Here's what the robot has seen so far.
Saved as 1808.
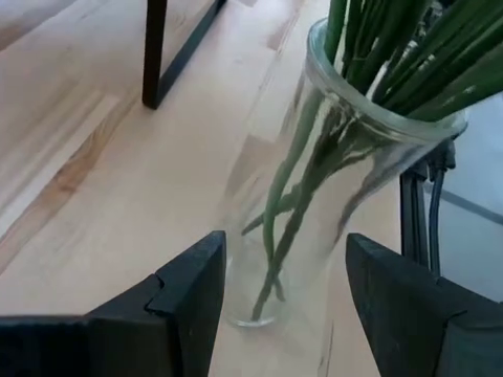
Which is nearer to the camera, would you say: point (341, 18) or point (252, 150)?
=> point (341, 18)
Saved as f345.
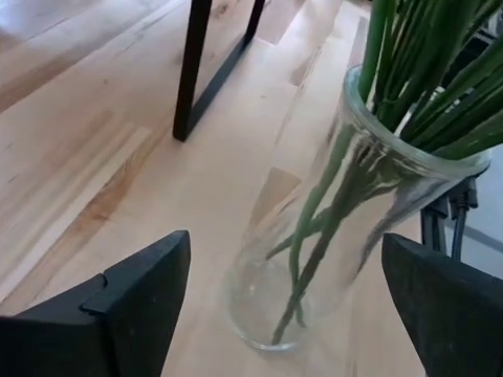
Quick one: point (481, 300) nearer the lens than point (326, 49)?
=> yes
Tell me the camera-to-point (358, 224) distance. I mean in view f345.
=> approximately 4.1 inches
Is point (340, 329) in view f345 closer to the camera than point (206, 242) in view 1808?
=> no
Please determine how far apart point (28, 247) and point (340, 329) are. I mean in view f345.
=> approximately 7.2 inches
